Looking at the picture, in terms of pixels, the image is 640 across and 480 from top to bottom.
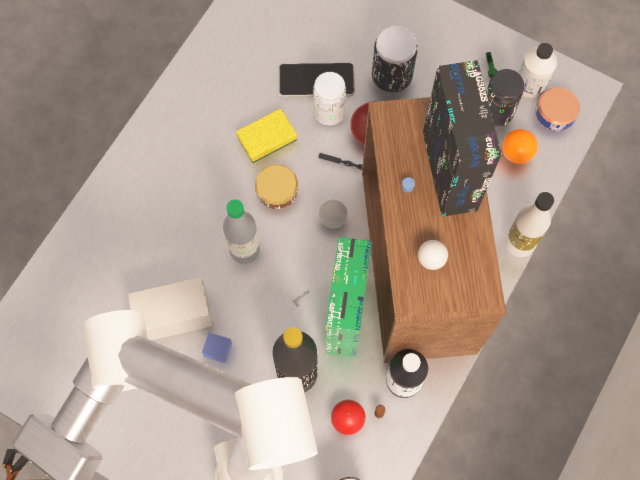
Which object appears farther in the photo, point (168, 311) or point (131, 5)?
point (131, 5)

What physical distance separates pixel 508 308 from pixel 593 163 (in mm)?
519

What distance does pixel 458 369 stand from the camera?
1838 mm

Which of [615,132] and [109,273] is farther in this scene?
[615,132]

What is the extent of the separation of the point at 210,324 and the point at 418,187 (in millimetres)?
500

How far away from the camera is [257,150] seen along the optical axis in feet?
6.407

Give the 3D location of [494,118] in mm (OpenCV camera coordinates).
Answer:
(351, -245, 1968)

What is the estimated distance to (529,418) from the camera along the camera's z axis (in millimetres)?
2622

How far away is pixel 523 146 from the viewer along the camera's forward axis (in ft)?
6.296

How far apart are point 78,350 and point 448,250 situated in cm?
74.1

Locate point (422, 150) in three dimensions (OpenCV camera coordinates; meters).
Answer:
(0.173, -0.151, 1.647)

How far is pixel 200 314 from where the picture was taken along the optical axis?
5.863 ft

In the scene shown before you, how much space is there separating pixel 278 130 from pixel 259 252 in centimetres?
25.3

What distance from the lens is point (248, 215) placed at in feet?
5.794

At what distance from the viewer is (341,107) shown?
6.365ft

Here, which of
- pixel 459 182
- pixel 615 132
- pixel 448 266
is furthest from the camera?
pixel 615 132

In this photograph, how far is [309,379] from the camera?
1.735 metres

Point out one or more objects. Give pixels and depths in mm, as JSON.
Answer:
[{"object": "box", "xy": [460, 138], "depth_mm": 1402}, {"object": "bottle", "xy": [406, 373], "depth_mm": 1695}]
